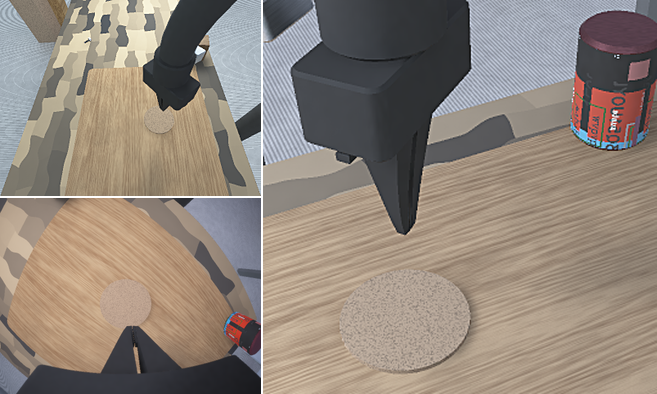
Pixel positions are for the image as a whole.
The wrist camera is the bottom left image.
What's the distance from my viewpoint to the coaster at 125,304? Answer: about 23.2 cm
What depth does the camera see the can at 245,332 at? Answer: about 18.7 cm
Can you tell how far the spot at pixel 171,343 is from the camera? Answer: about 26.2 cm
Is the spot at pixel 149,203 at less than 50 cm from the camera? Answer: yes
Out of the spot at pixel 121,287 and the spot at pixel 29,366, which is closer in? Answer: the spot at pixel 121,287
